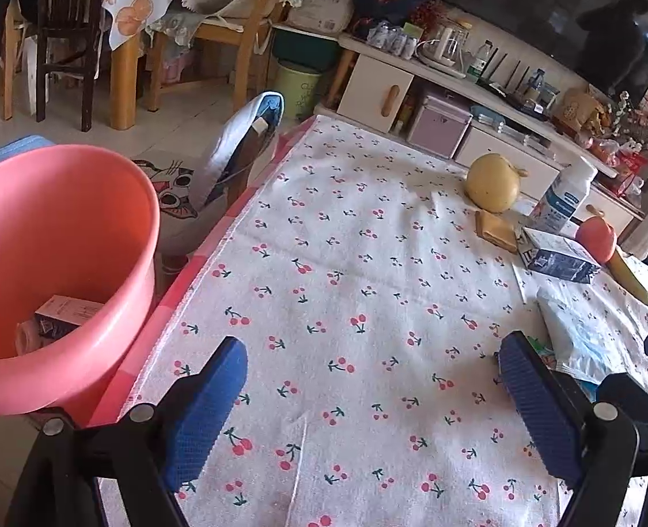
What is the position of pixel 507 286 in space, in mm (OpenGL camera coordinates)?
(196, -27, -345)

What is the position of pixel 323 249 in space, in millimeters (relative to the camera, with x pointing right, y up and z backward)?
(-1, 12, -311)

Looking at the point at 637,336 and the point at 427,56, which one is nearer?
the point at 637,336

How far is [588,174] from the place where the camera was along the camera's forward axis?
381mm

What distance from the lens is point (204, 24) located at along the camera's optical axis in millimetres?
1037

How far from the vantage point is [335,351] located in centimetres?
24.0

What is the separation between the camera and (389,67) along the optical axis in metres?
1.23

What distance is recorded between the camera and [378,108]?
1352 millimetres

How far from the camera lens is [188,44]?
1.09 meters

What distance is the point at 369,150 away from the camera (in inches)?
19.00

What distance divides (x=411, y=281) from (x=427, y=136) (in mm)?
1215

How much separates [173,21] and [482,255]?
4.308 feet

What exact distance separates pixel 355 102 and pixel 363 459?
141.8 cm

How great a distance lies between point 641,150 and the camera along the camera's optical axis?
1204 mm

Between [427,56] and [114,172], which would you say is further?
[427,56]

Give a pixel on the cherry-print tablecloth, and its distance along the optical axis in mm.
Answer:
[355,282], 291 mm

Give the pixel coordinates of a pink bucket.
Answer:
(33, 271)

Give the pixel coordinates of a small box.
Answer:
(68, 314)

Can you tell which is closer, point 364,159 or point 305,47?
point 364,159

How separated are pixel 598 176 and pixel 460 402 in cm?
173.9
